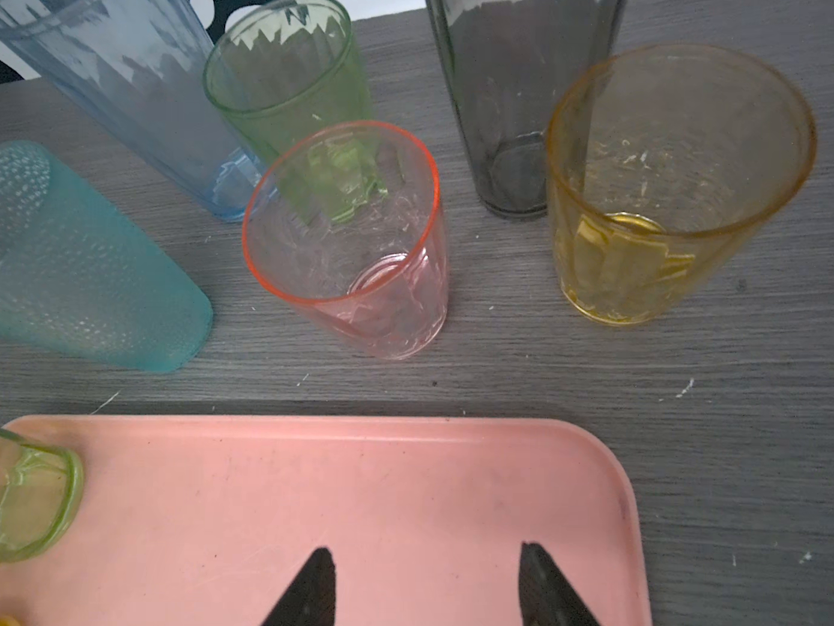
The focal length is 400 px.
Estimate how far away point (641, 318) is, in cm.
19.9
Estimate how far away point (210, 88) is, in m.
0.210
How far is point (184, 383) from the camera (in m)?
0.254
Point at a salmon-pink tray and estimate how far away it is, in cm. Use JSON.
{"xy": [215, 499], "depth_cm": 22.0}
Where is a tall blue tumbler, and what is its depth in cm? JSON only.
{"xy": [102, 29], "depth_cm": 17.9}
